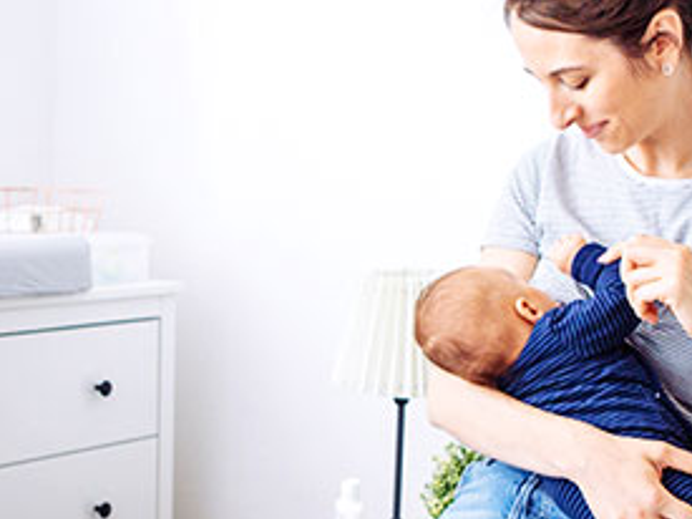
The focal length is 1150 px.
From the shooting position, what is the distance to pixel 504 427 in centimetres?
118

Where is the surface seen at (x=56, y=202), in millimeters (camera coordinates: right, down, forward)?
(-673, -131, 2677)

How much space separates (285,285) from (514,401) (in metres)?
1.12

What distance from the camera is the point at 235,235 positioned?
92.8 inches

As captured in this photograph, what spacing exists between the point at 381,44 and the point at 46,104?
37.9 inches

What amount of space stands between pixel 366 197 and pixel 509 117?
329 millimetres

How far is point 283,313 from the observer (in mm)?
2277

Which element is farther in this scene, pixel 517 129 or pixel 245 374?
pixel 245 374

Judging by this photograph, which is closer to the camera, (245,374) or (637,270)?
(637,270)

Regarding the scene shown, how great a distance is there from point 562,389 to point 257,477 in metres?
1.27

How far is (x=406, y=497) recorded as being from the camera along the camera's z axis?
6.81 feet

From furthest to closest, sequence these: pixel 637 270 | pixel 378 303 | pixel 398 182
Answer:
1. pixel 398 182
2. pixel 378 303
3. pixel 637 270

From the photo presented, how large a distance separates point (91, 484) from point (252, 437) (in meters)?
0.40

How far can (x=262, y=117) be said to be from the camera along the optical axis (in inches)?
89.8

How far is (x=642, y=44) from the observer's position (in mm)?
1176

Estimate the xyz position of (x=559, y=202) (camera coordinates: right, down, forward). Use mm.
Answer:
(249, -66, 1342)

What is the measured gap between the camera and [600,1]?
1158 mm

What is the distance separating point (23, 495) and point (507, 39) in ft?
3.68

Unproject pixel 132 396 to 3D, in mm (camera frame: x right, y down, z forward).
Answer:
(-393, 252, 2103)

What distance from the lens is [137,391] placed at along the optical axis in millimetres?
2111

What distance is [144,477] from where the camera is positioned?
2.14 metres

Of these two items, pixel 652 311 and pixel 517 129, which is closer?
pixel 652 311

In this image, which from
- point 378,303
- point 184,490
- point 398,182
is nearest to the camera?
point 378,303
